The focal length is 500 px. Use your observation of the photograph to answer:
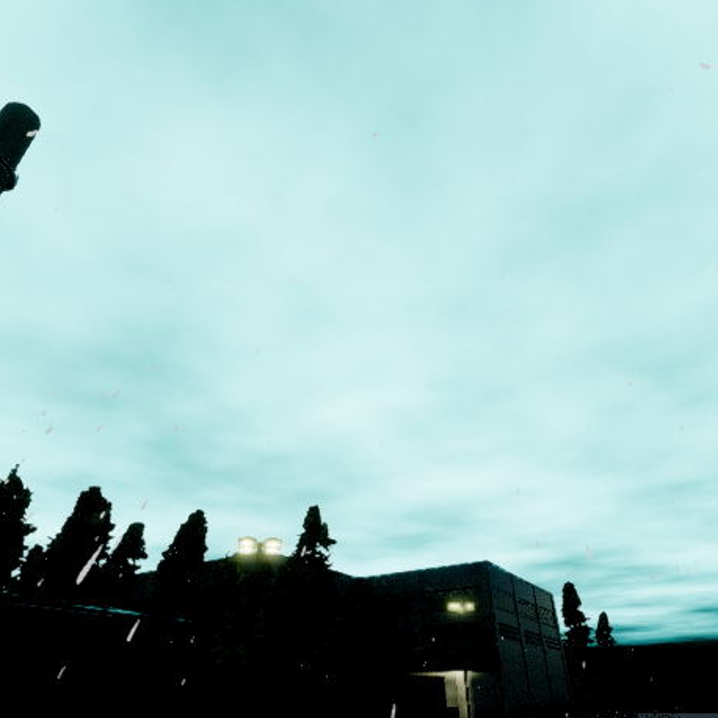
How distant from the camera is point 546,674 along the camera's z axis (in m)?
57.2

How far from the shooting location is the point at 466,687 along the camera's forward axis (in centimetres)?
3885

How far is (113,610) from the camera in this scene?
1100 centimetres

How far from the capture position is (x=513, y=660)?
50.2 m

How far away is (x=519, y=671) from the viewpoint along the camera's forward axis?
50725 mm

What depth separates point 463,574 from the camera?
52.7 metres

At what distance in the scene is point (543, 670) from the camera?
56.8 m

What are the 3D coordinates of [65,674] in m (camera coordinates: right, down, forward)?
(-5.60, 6.10, 9.77)

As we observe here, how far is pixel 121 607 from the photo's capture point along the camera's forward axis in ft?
148

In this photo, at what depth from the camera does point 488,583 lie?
5062cm
